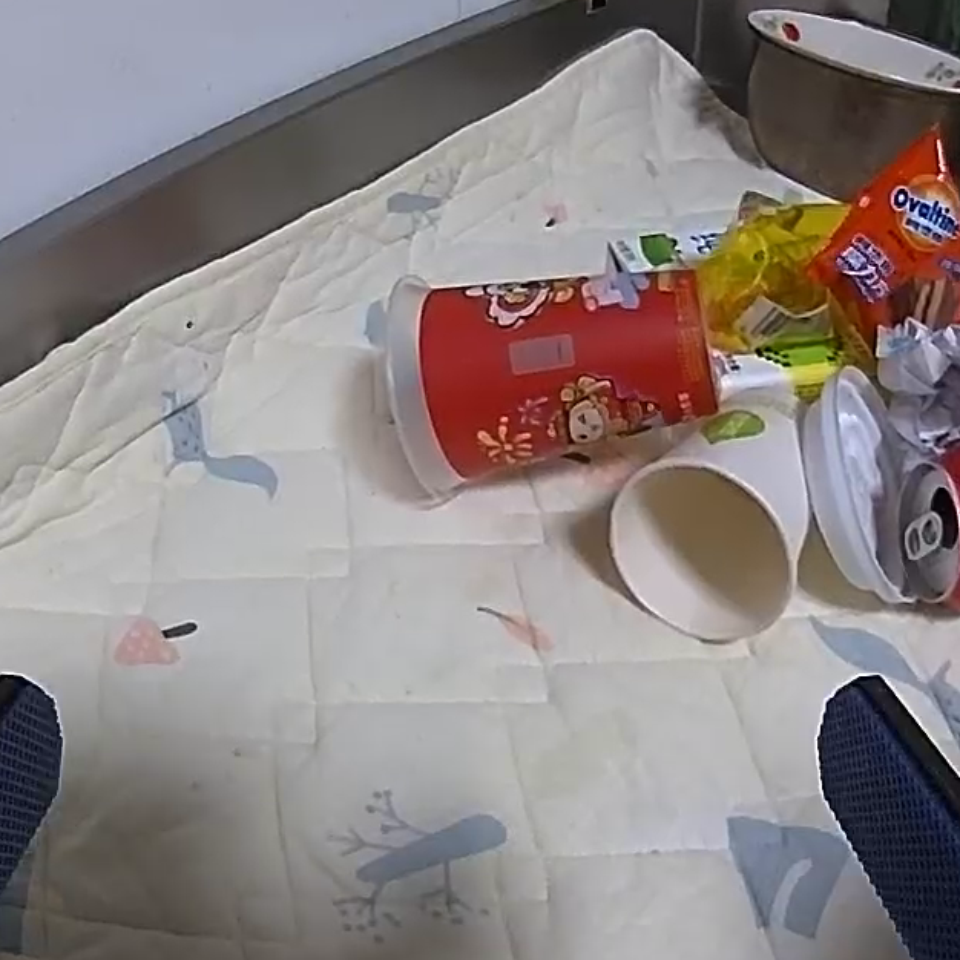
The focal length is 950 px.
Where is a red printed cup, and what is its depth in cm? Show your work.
Position in the image: (548, 381)
Edges: (385, 396), (707, 325)
Span in pixels = √((707 - 385)² + (396 - 325)²) = 330 px
Physical span ≈ 12.2 cm
Depth = focal length × physical span / span in pixels = 950 × 12.2 / 330 = 35.1 cm
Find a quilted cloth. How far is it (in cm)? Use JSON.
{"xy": [279, 902], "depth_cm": 26.4}
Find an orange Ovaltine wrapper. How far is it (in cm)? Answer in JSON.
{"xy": [916, 250], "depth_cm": 34.3}
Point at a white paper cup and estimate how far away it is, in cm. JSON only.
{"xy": [716, 534], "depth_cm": 33.0}
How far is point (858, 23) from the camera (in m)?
0.653
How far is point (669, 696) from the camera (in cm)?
31.8
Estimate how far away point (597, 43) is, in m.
0.632
